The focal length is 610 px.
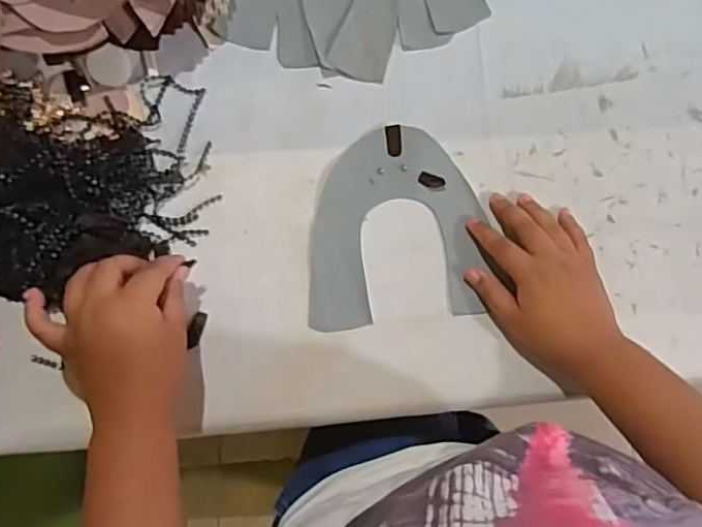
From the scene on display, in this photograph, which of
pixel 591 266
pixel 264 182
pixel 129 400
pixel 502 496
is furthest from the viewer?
pixel 264 182

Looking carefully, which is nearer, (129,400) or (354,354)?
(129,400)

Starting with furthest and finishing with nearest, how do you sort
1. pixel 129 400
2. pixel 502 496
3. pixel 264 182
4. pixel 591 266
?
pixel 264 182, pixel 591 266, pixel 129 400, pixel 502 496

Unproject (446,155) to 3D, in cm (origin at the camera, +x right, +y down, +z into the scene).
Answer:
(8.1, -9.1, 51.0)

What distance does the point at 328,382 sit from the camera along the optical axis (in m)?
0.476

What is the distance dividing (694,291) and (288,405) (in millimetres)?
337

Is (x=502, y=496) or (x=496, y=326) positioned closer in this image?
(x=502, y=496)

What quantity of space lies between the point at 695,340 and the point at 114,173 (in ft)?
1.597

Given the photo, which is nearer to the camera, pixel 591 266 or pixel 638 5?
pixel 591 266

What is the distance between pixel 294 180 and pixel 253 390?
0.174 meters

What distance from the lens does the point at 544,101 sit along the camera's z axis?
1.710 ft

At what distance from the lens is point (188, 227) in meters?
0.512

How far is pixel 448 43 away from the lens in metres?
0.536

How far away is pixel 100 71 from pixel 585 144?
41.9 cm

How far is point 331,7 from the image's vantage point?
544mm

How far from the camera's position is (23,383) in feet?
1.654

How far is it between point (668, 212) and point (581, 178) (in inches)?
3.05

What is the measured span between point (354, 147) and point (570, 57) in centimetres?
20.6

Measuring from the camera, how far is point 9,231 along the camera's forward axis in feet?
1.604

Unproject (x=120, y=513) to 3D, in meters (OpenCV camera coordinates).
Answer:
(-0.134, 0.146, 0.368)

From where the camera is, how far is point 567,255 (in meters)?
0.457

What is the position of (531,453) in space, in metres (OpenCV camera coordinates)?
(0.098, 0.103, 0.327)

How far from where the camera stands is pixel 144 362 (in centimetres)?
39.7
